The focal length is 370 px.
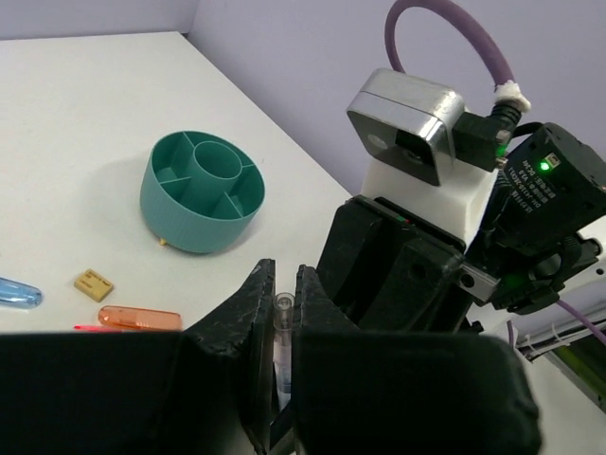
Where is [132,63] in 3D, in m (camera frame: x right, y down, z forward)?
(-0.308, -0.302, 0.663)

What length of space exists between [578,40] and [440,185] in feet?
1.807

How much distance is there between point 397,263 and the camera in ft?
0.514

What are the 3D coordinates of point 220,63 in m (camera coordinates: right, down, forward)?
(-0.188, -0.377, 0.836)

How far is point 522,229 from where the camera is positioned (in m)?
0.203

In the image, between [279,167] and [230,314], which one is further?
[279,167]

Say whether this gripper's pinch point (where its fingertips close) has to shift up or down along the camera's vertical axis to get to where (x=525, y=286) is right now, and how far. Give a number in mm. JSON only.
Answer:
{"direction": "down", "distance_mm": 22}

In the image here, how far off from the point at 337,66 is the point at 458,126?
2.087 ft

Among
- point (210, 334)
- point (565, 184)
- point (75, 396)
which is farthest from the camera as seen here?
point (565, 184)

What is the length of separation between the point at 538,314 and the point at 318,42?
0.687 metres

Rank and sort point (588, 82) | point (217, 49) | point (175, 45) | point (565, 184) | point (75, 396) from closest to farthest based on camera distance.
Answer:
point (75, 396) < point (565, 184) < point (588, 82) < point (175, 45) < point (217, 49)

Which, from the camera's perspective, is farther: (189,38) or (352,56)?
(189,38)

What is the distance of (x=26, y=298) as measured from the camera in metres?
0.357

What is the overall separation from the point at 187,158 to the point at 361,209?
0.349m

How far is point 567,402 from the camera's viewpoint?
2.465 feet

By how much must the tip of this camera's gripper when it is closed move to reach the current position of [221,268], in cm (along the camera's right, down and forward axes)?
(-10.5, 3.5, 35.5)

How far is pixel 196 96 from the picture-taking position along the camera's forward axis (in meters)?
0.700

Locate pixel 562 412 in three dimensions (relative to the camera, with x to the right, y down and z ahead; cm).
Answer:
(51.0, 35.7, 72.2)

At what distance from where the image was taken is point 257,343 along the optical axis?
72 mm

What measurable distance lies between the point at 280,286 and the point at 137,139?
31.0 cm

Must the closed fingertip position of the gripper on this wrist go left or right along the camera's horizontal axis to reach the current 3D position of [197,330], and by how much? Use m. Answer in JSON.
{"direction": "left", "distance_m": 0.017}

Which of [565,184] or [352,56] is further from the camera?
[352,56]

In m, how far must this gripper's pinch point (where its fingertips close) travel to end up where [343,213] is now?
0.043

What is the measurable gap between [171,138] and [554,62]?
56.3cm

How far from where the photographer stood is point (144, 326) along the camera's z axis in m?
0.397

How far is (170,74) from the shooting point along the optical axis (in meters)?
0.703

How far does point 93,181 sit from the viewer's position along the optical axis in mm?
481
